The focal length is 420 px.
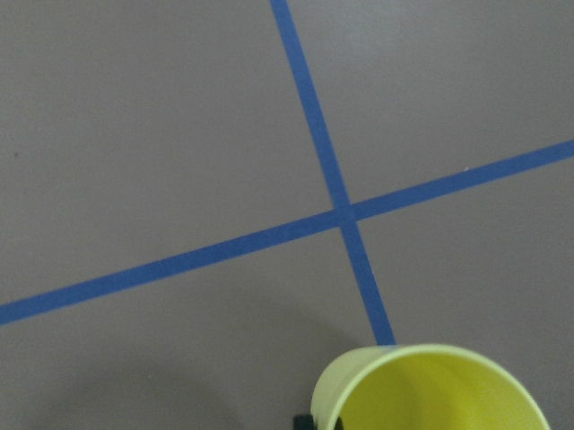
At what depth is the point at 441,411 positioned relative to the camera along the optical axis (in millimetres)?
206

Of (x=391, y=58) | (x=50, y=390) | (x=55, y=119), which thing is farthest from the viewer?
(x=391, y=58)

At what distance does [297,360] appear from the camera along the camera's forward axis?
0.712 feet

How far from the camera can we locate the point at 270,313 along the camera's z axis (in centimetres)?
22.0

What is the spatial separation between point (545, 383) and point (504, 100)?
6.39 inches

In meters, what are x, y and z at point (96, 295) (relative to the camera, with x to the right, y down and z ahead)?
(-0.099, 0.040, 0.215)

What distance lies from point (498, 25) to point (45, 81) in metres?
0.27

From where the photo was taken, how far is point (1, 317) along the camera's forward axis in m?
0.21

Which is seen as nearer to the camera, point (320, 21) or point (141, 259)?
point (141, 259)

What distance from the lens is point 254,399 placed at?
0.21 meters

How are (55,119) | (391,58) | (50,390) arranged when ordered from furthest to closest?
(391,58) > (55,119) > (50,390)

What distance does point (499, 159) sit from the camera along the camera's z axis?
24.3 cm

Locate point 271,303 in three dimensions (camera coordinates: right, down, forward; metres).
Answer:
(-0.009, 0.045, 0.221)

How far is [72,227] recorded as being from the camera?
220 millimetres

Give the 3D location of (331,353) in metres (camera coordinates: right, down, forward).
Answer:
(0.023, 0.071, 0.219)

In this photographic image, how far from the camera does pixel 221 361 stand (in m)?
0.21

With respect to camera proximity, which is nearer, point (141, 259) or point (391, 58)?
point (141, 259)

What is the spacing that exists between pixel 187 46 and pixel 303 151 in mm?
92

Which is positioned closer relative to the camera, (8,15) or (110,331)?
(110,331)

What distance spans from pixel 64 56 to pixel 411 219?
217mm

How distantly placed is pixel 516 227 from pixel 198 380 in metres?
0.19

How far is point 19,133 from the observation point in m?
0.23

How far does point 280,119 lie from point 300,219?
2.34 inches
